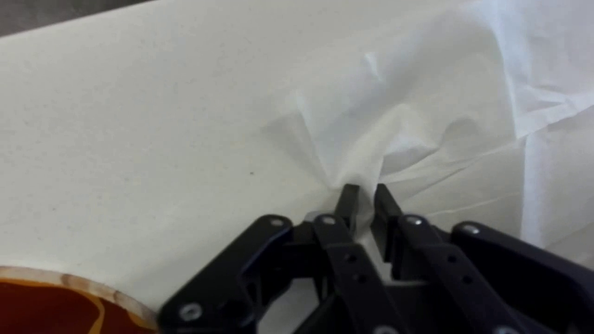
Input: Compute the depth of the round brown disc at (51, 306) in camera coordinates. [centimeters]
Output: Approximately 12 cm.
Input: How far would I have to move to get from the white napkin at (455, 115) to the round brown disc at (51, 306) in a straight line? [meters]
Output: Approximately 0.20 m.
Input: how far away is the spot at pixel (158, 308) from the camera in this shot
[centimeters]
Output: Approximately 15 cm.
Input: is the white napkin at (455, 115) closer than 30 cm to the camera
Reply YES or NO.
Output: YES.
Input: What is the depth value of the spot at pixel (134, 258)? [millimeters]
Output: Approximately 142 mm.
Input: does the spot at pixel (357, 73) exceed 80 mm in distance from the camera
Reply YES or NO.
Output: YES.
